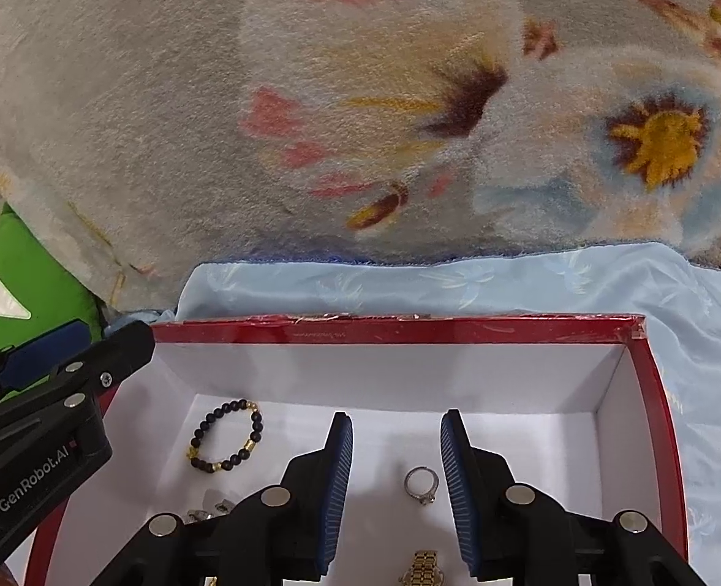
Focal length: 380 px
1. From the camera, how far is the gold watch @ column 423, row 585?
The depth of the gold watch @ column 423, row 585 is 0.149 metres.
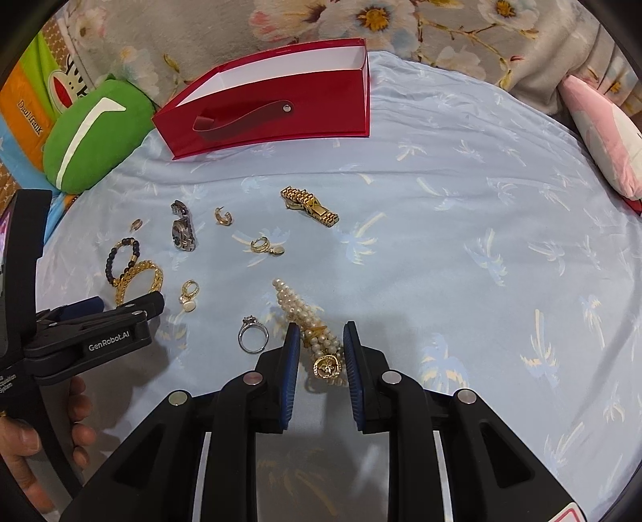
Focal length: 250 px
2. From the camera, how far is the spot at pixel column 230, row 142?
The depth of the spot at pixel column 230, row 142 is 0.311 metres.
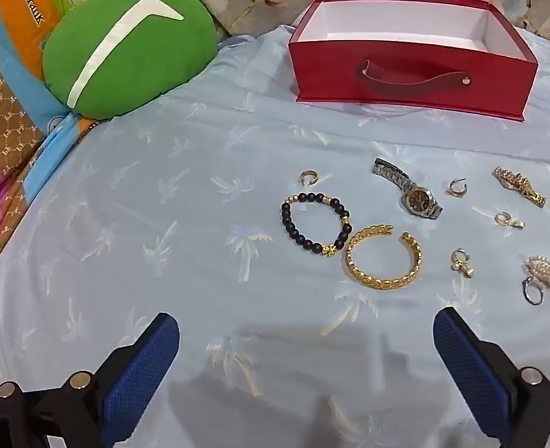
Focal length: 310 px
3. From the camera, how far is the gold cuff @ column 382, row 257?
The depth of the gold cuff @ column 382, row 257 is 0.233 metres.
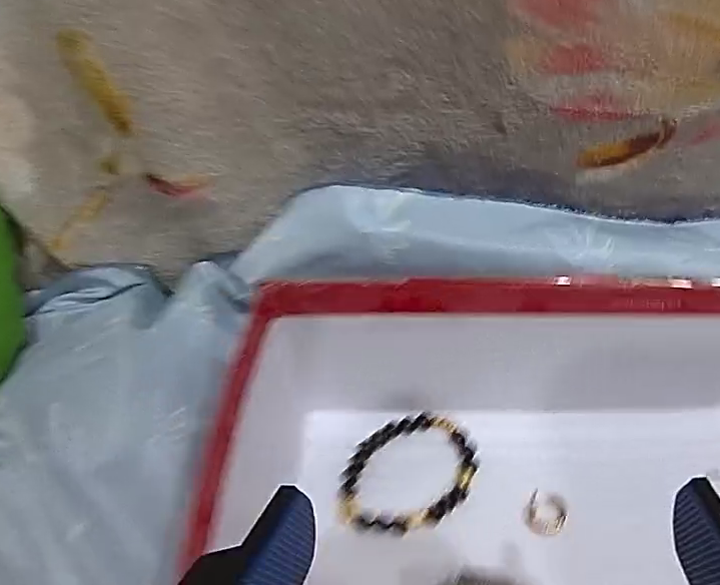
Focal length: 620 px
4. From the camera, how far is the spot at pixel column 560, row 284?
The depth of the spot at pixel column 560, row 284 is 0.239 metres.
